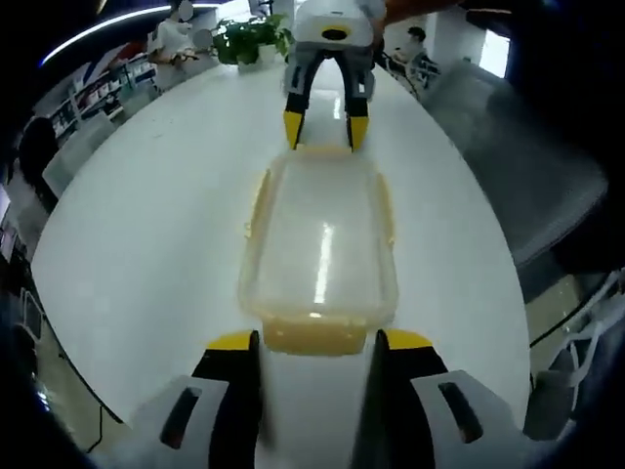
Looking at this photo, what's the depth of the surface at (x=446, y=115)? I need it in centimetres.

Around 32.4 cm

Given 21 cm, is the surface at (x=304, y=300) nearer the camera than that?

Yep

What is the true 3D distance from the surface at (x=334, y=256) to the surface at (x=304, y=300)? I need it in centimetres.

Around 4.0 cm

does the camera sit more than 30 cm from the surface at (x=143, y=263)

Nope

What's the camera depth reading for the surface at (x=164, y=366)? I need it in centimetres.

Around 9.7 cm

